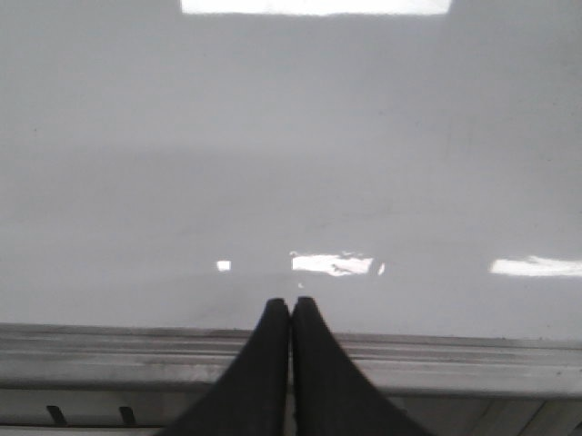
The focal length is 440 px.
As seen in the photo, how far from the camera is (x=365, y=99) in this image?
0.164m

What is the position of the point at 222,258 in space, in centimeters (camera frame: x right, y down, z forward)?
(-2.6, 1.8, 15.9)

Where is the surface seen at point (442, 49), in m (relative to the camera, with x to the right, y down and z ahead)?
(0.055, -0.059, 0.166)

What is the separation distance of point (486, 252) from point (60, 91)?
163 mm

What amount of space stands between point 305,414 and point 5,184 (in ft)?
0.460

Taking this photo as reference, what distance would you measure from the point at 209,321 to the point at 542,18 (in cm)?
16.7

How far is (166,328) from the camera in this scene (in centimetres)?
15.7

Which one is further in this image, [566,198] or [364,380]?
[566,198]

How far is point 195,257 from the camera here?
15.8cm

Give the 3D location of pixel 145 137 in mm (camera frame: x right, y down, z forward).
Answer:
(-53, -25, 159)

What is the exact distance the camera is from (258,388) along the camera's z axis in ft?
0.241

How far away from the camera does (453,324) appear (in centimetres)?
16.3

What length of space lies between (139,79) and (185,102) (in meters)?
0.018

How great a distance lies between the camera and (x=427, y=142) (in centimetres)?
16.5

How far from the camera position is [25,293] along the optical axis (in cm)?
15.4

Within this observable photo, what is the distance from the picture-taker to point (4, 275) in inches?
6.07

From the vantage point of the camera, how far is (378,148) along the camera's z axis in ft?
0.537

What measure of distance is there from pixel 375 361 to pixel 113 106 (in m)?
0.129

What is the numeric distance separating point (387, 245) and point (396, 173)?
0.087 ft

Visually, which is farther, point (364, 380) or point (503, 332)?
point (503, 332)
